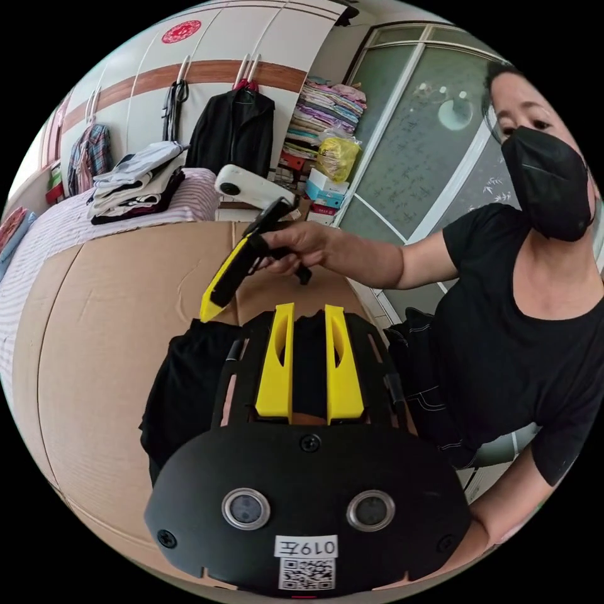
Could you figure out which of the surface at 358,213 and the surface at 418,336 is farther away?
the surface at 358,213
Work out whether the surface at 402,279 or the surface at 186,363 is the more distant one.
the surface at 402,279
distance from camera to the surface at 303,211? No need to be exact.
around 80 in
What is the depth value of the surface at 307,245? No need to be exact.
around 10 in
